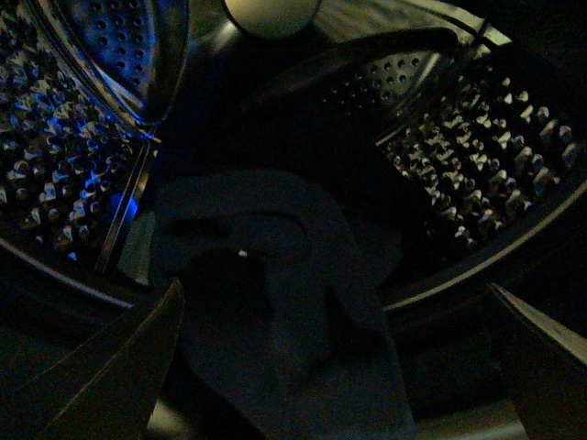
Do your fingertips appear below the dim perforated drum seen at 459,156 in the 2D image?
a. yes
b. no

a. yes

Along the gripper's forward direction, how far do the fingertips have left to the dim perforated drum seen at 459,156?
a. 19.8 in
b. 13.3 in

b. 13.3 in

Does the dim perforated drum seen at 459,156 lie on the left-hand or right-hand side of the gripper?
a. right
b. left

a. right

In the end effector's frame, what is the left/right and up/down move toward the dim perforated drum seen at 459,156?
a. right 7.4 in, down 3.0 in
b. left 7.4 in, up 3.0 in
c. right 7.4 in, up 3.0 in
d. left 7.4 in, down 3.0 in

a. right 7.4 in, down 3.0 in

